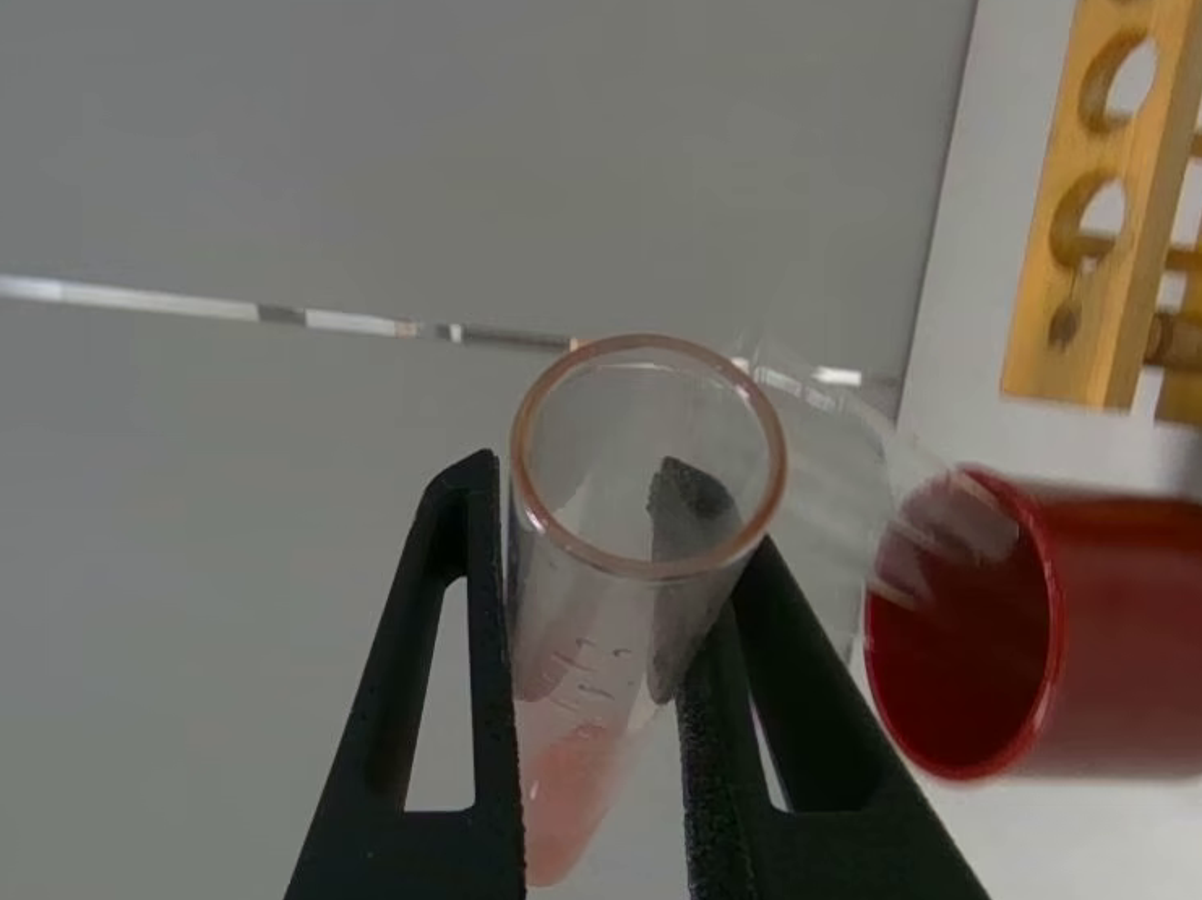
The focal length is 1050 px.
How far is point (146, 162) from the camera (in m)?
0.390
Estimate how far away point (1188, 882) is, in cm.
30.1
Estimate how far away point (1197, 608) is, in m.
0.248
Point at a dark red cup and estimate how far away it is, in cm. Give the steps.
Pixel: (1115, 649)
Endpoints: (1107, 493), (1107, 775)
Apparent size = 775 − 493 = 282 px
True size ≈ 7.0 cm
Depth = focal length × true size / apparent size = 1050 × 7.0 / 282 = 26.1 cm
